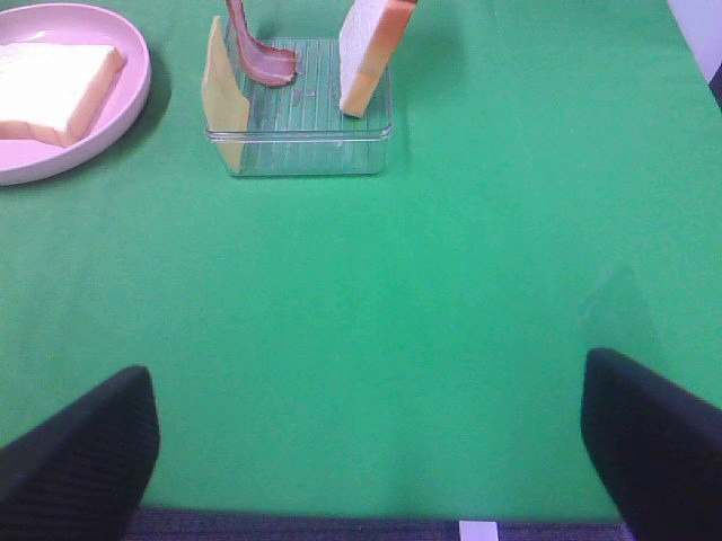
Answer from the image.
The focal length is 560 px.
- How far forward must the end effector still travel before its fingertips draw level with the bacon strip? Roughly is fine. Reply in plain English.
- The axial distance from the jaws to the bacon strip is 43 centimetres.
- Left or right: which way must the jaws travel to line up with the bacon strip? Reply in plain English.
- To center on the bacon strip, the arm must translate left.
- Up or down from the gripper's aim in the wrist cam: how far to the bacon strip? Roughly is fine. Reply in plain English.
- In the gripper frame, the vertical correction needed to align with the bacon strip is 5 centimetres up.
